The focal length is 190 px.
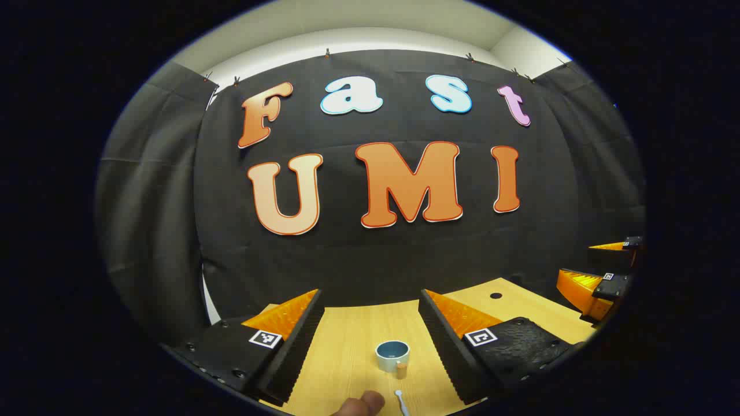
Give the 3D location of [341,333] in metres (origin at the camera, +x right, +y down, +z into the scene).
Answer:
(-0.086, 0.428, 0.453)

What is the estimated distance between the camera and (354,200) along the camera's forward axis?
0.605 m

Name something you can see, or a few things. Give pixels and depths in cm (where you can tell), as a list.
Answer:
- toothbrush [398, 394]
- small cup [392, 355]
- pale wooden desktop [352, 346]: 38.1 cm

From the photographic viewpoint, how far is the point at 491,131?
0.519m

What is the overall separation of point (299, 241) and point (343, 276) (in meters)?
0.214

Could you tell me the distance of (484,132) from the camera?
530mm

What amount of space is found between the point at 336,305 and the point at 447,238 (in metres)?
0.508

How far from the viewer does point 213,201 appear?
1.910 feet

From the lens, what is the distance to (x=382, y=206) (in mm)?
600

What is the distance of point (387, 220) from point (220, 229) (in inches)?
27.21

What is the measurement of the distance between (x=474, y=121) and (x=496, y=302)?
0.727m

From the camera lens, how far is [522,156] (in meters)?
0.497

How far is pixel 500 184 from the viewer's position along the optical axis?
0.545 m

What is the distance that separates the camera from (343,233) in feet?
2.025

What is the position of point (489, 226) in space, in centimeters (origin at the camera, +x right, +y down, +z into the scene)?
(45.2, 6.3, 58.6)
